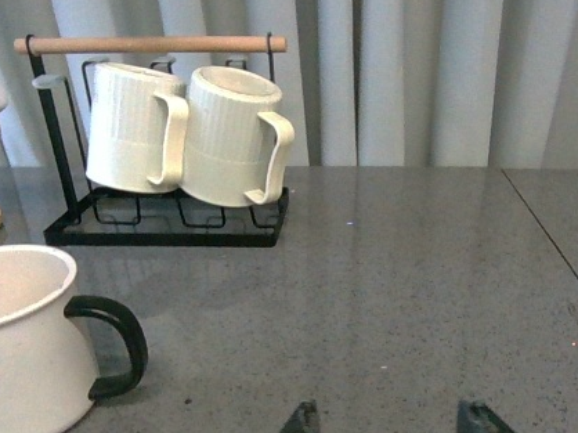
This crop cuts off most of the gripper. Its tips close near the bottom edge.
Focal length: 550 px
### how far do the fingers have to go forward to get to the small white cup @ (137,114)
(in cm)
35.6

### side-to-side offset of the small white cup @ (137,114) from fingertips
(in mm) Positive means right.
-152

